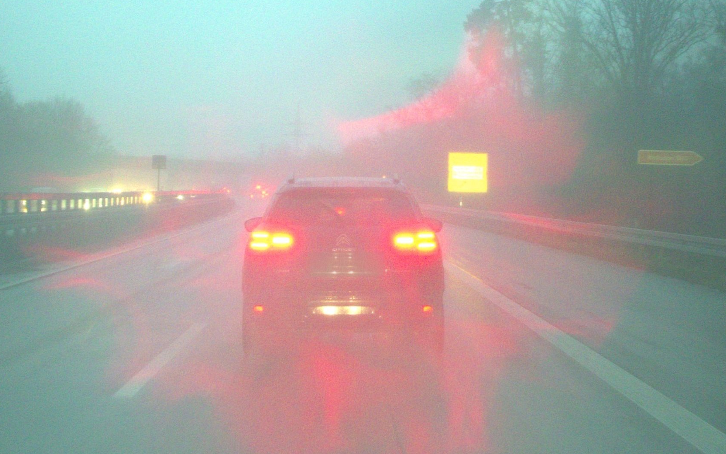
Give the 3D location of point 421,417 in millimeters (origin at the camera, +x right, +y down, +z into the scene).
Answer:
(471, 1515, 11798)

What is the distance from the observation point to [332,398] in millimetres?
11700

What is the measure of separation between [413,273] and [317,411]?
1.34 m

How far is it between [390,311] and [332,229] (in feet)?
2.66

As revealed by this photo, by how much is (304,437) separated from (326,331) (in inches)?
33.4

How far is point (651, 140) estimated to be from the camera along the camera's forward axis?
34.4 metres

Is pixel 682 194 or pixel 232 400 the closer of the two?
pixel 232 400

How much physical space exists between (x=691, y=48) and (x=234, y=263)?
24271 mm

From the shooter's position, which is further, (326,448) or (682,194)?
(682,194)

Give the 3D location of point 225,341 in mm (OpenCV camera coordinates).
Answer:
(-1103, 918, 11850)

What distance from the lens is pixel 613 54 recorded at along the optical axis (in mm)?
34569

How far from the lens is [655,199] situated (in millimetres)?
34493

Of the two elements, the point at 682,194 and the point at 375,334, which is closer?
the point at 375,334

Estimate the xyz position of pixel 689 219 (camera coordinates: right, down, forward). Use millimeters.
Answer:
(7655, -185, 34327)

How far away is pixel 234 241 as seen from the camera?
11.8 m

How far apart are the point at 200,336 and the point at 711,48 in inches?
968

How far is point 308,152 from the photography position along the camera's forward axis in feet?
38.7

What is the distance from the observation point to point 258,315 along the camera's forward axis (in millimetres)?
11908

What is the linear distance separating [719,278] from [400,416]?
78.4ft

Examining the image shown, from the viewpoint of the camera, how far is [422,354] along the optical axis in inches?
465

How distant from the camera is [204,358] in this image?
39.0 ft
